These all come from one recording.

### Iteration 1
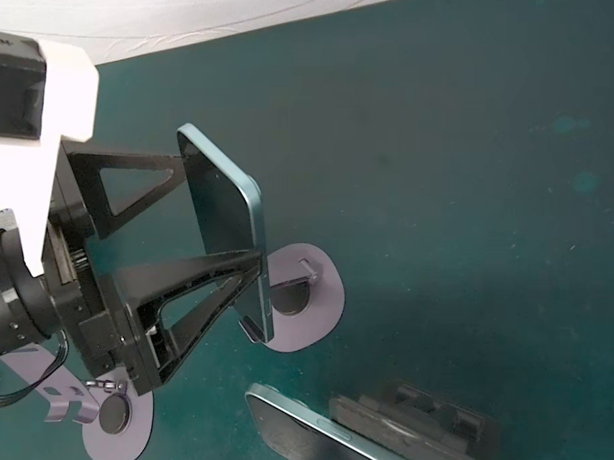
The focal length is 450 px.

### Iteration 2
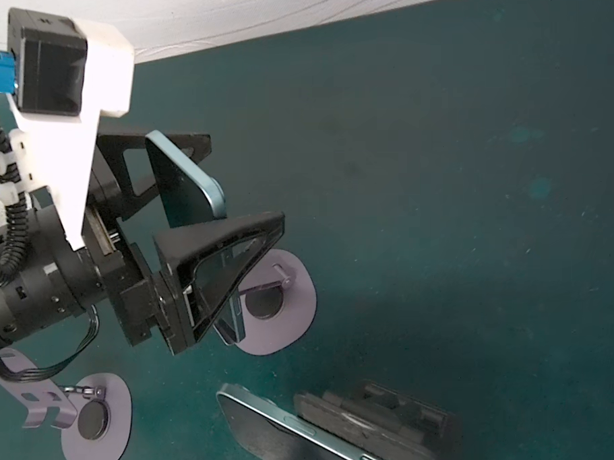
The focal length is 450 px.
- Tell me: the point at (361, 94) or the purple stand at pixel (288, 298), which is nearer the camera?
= purple stand at pixel (288, 298)
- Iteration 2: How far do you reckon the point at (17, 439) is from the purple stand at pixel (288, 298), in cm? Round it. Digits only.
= 31
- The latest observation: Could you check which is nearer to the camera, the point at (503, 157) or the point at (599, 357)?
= point at (599, 357)
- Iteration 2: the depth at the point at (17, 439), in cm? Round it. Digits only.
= 40
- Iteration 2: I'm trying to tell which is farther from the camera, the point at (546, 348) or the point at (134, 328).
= point at (546, 348)
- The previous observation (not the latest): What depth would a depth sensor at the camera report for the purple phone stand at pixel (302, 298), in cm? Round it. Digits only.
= 38
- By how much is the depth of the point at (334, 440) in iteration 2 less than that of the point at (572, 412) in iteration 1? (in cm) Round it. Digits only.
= 8
